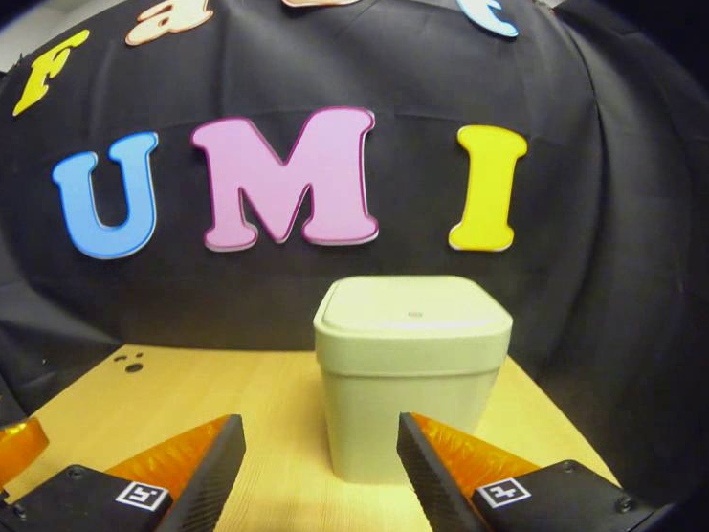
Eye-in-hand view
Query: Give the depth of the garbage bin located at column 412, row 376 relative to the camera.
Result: I'd say 10.0 inches.
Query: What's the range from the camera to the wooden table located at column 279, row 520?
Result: Roughly 9.7 inches.
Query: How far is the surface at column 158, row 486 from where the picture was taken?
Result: It's about 2.3 inches away.
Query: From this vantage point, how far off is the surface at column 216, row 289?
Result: Looks like 24.5 inches.
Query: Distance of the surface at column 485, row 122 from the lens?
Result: About 20.5 inches from the camera.
